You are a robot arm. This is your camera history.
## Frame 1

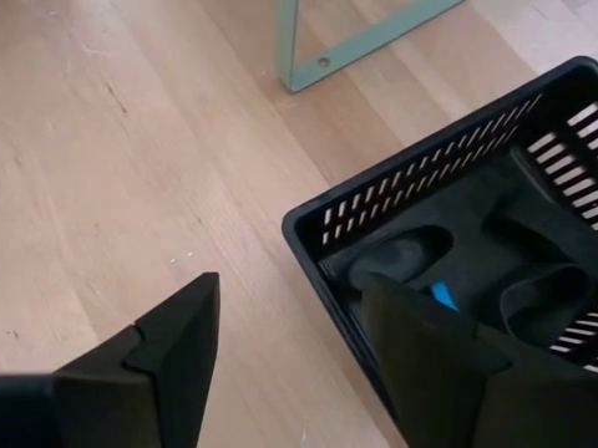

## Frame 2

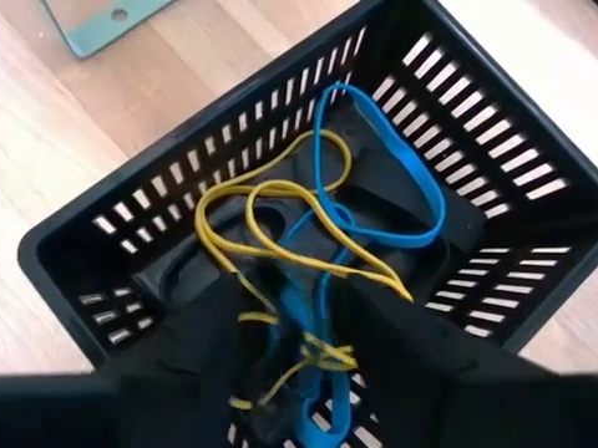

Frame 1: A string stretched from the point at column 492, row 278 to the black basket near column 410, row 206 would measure 5.4 centimetres.
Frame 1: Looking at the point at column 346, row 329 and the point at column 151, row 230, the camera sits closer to the point at column 346, row 329.
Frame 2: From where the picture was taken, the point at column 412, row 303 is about 8.8 centimetres away.
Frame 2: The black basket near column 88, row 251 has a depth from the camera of 12.1 centimetres.
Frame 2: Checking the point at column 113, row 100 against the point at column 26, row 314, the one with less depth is the point at column 26, row 314.
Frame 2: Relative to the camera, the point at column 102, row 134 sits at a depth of 16.5 centimetres.
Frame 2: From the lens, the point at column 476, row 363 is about 6.3 centimetres away.
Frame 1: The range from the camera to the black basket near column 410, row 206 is 21.6 centimetres.
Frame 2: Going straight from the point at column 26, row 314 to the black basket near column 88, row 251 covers 5.2 centimetres.
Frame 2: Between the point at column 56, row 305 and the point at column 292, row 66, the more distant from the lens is the point at column 292, row 66.
